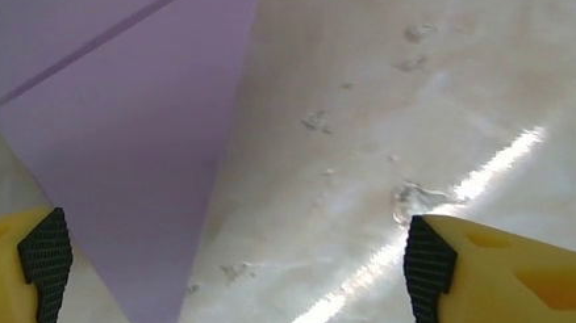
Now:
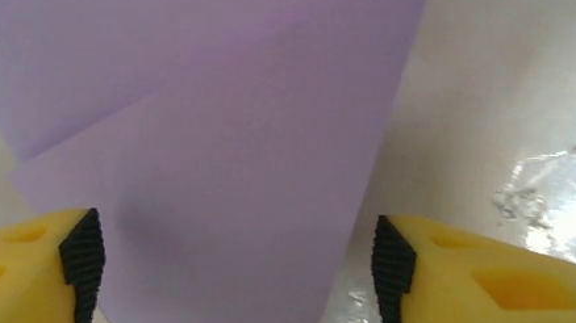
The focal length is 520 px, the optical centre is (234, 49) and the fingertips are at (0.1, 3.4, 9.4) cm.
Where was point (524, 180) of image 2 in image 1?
[319, 107]
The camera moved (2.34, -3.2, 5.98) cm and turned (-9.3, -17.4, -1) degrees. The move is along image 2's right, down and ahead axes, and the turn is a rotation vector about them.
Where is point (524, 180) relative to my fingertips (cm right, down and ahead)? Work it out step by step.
Match in image 1: (319, 107)
Lens distortion: small
Corrected for the turn = (319, 107) rotated by (9.3, 17.4, 1) degrees = (494, 26)
Parallax in y = 26 - 180 = -154 px
Pixels from centre = 26 - 49 = -23 px
Depth = (focal length * move down - pixels from centre * move ahead) / parallax = (520 * (-3.2) - (-23) * 5.98) / (-154) = (-1664 - (-137.54)) / (-154) = -1526.46 / (-154) = 9.9 cm
Right of the camera = (x - centre x) * depth / focal length = (524 - 234) * 9.9 / 520 = 5.5 cm
Down from the camera = (y - centre y) * depth / focal length = (180 - 49) * 9.9 / 520 = 2.5 cm
From the fingertips = (right, down, depth) - fingertips = (5.5, 2.5, 9.9) - (0.1, 3.4, 9.4) = (5.4, -0.9, 0.5) cm
Between the fingers? no
